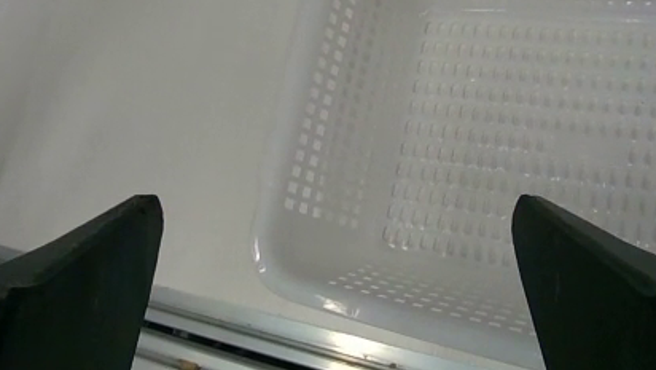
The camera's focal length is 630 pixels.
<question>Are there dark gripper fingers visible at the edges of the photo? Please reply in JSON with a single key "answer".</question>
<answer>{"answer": "yes"}</answer>
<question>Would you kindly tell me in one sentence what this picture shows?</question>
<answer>A white plastic basket with rows of small holes rests on a pale surface beside a metal rail, with two dark gripper fingers at the sides of the view.</answer>
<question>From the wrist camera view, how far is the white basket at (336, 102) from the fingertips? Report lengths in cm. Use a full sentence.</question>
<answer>Distance from the claw tips to the white basket at (336, 102) is estimated at 27 cm.</answer>
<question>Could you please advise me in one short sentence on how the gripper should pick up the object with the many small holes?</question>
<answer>Grip it gently by its rim and lift it slowly, keeping it level.</answer>
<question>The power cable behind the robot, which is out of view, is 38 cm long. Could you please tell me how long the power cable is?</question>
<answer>38 cm</answer>
